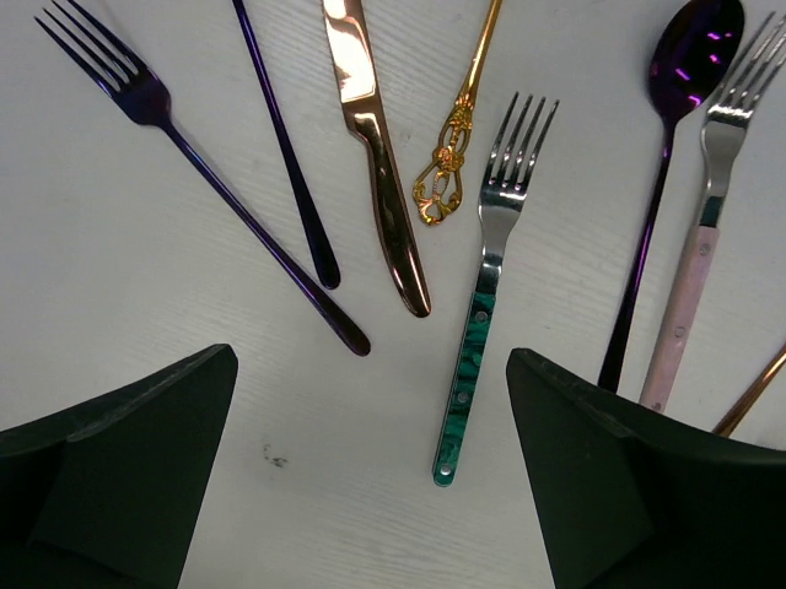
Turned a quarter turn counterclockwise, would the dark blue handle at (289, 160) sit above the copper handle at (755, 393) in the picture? no
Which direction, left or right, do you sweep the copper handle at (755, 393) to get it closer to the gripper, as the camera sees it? left
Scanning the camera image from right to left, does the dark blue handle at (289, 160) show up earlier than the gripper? no
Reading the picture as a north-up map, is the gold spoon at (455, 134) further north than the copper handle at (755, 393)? yes
